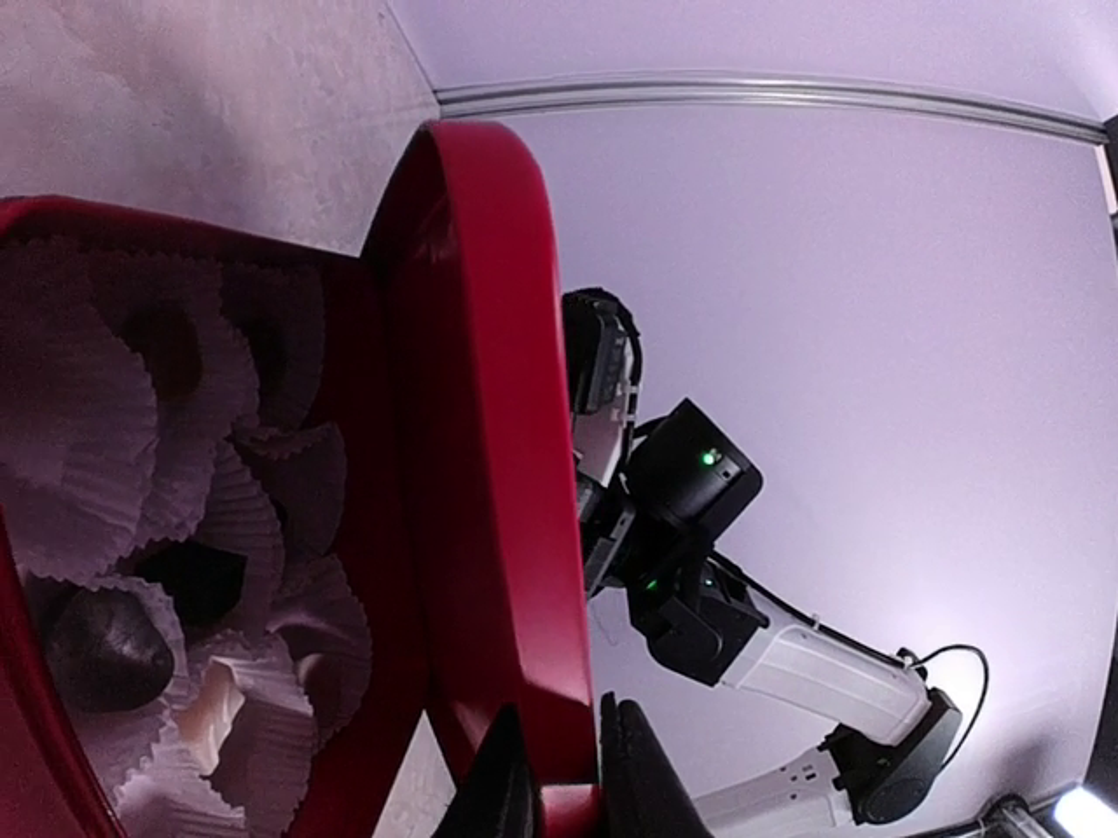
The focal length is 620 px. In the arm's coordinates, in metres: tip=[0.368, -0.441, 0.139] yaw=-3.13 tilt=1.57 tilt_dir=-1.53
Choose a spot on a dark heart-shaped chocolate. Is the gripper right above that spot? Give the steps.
Dark heart-shaped chocolate: pixel (110, 662)
Where the gripper would land: (76, 694)
Gap right in the picture ≈ -0.001 m
Gap up in the picture ≈ 0.011 m
Picture right, in the arm's axes = (cos(yaw), sin(yaw)) = (cos(-3.13), sin(-3.13)) = (-1.000, -0.012)
Picture up, in the arm's axes = (-sin(yaw), cos(yaw)) = (0.012, -1.000)
Move = gap right · picture right + gap up · picture up = -0.001 · (-1.000, -0.012) + 0.011 · (0.012, -1.000) = (0.001, -0.011) m
New position = tip + move = (0.368, -0.441) + (0.001, -0.011) = (0.369, -0.452) m
Length of the move = √(0.001² + (-0.011)²) = 0.011 m
Lined up (within 0.02 m)? 0.011 < 0.02, so yes
